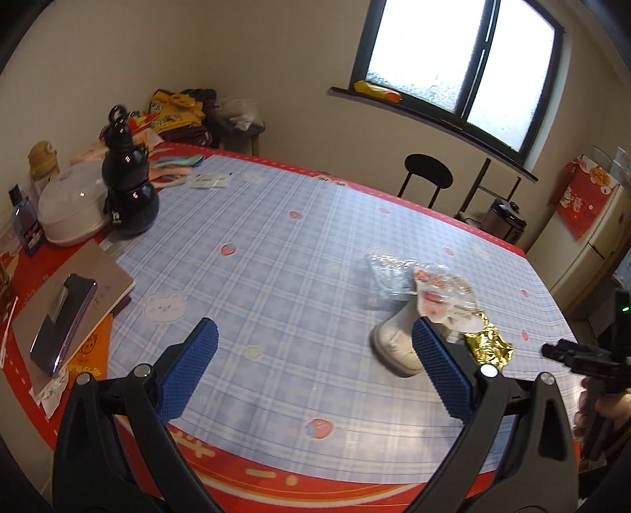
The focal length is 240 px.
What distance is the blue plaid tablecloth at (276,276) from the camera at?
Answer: Roughly 0.358 meters from the viewpoint.
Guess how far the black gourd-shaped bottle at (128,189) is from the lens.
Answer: The camera is 0.290 meters from the black gourd-shaped bottle at (128,189).
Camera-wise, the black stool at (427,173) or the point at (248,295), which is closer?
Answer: The nearer one is the point at (248,295).
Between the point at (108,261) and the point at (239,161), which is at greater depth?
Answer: Looks like the point at (239,161).
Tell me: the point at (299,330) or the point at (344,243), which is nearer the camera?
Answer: Pretty sure it's the point at (299,330).
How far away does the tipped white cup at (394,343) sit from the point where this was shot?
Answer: The depth is 0.284 meters.
